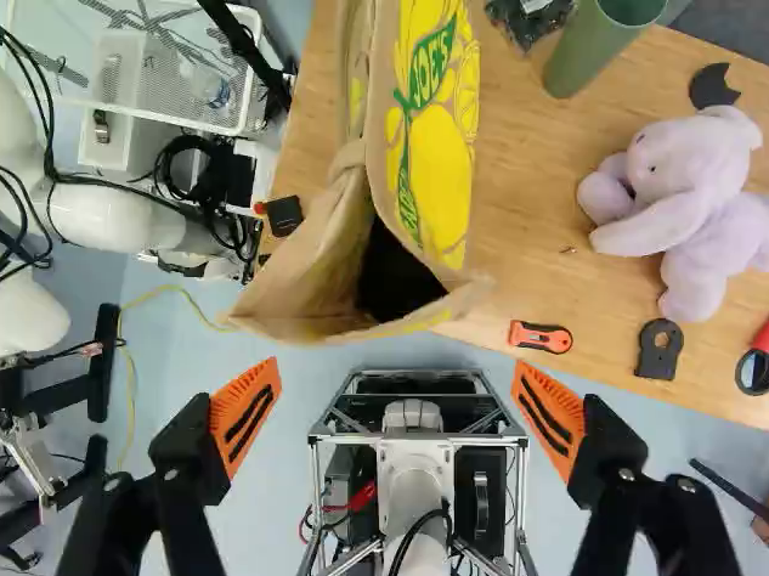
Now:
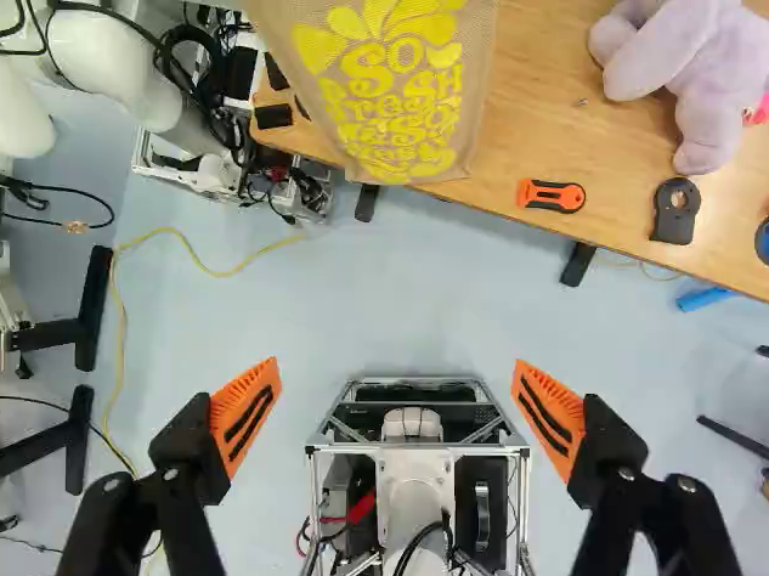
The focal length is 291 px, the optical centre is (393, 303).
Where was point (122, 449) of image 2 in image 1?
hidden
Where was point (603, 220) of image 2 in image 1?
[589, 358]
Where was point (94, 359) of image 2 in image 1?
[106, 409]
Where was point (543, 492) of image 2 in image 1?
[541, 535]
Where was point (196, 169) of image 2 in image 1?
[201, 274]
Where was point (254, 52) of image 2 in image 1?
[253, 162]
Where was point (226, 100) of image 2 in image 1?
[228, 206]
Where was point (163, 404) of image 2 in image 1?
hidden
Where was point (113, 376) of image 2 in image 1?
[125, 424]
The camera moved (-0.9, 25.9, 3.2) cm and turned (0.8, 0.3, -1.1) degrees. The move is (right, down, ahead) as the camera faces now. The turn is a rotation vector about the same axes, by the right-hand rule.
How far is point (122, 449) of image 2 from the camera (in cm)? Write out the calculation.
In image 1: hidden, so can't triangulate
Depth ≈ 140.1 cm
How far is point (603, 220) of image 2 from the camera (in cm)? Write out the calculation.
In image 1: (589, 358)
Lens distortion: small
Corrected for the turn = (589, 358) rotated by (-0.8, -0.3, 1.1) degrees = (586, 366)
Disparity in y = 366 − 220 = 146 px
Pixels from centre = 366 − 303 = 63 px
Depth = (focal length × move down − pixels from centre × move ahead) ÷ disparity = (291 × 25.9 − 63 × 3.2) ÷ 146 = (7536.9 − 201.6) ÷ 146 = 7335.3 ÷ 146 = 50.2 cm
